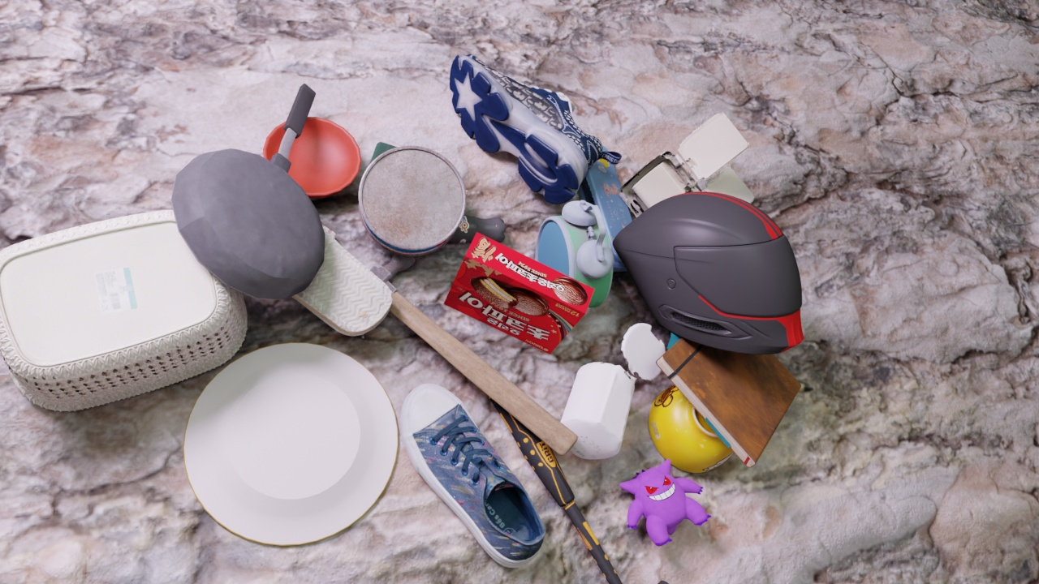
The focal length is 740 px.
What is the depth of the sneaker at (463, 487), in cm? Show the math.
Edge pixels: (408, 394), (529, 559)
Actual span across the view ≈ 22.9 cm
Apparent span = √((529 − 408)² + (559 − 394)²) = 205 px
Depth = focal length × actual span / apparent span = 740 × 22.9 / 205 = 82.7 cm
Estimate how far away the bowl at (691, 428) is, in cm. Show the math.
Edge pixels: (657, 396), (717, 466)
Actual span across the view ≈ 11.8 cm
Apparent span = √((717 − 657)² + (466 − 396)²) = 92 px
Depth = focal length × actual span / apparent span = 740 × 11.8 / 92 = 94.9 cm
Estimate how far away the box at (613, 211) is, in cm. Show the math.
Edge pixels: (590, 165), (625, 270)
Actual span across the view ≈ 15.9 cm
Apparent span = √((625 − 590)² + (270 − 165)²) = 111 px
Depth = focal length × actual span / apparent span = 740 × 15.9 / 111 = 106.0 cm
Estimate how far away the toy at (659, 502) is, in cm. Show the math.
Edge pixels: (627, 526), (701, 486)
Actual span across the view ≈ 10.1 cm
Apparent span = √((701 − 627)² + (526 − 486)²) = 84 px
Depth = focal length × actual span / apparent span = 740 × 10.1 / 84 = 89.0 cm
